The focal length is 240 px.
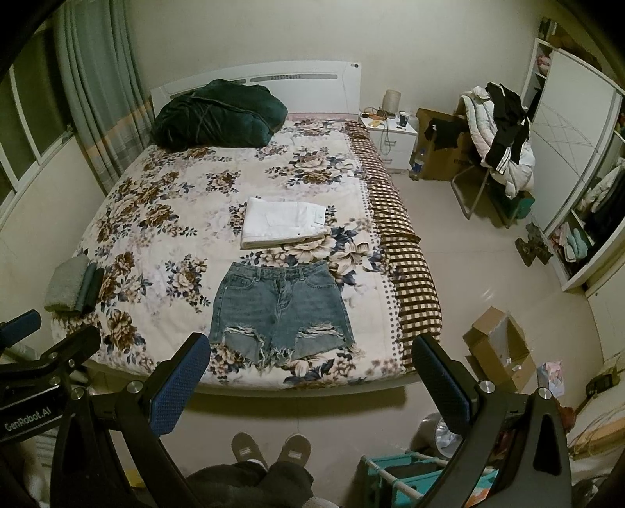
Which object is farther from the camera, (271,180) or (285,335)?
(271,180)

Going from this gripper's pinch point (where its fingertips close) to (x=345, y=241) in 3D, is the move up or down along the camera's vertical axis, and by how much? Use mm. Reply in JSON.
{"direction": "up", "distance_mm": 125}

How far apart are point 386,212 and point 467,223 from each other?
4.094 feet

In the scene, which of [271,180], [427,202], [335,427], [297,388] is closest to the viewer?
[297,388]

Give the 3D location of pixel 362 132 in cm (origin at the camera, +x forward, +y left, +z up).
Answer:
(153.6, -39.6, 95.5)

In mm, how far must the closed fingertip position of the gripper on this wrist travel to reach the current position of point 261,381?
655

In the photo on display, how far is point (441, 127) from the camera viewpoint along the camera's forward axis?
1.516 meters

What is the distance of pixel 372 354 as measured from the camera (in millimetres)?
708

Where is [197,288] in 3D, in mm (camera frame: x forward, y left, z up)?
(821, 407, -91)

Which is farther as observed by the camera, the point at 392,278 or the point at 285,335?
the point at 392,278

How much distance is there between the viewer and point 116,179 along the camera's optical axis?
1413 mm

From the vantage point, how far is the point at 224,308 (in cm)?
78.1

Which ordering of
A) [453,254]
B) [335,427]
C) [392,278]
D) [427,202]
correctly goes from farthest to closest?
[427,202], [453,254], [335,427], [392,278]

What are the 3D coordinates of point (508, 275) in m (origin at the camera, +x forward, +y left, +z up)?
(1.418, -1.589, -0.088)

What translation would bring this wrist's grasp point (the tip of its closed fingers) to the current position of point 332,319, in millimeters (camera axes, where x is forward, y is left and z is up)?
(629, -77, -141)

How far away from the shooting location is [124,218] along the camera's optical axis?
41.10 inches

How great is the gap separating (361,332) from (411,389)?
0.621 m

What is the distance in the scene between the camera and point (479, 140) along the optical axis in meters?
1.325

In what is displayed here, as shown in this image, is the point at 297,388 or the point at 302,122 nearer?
the point at 297,388

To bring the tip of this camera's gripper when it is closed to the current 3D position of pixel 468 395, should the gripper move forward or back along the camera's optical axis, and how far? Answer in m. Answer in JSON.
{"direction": "back", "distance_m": 0.062}

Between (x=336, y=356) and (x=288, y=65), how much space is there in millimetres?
2059

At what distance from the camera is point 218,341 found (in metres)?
0.725

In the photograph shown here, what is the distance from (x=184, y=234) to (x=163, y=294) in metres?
0.297

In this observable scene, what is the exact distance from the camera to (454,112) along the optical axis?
5.659 ft

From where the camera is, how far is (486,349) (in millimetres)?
969

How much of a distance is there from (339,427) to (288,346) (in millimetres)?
600

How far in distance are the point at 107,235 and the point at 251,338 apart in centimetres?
103.4
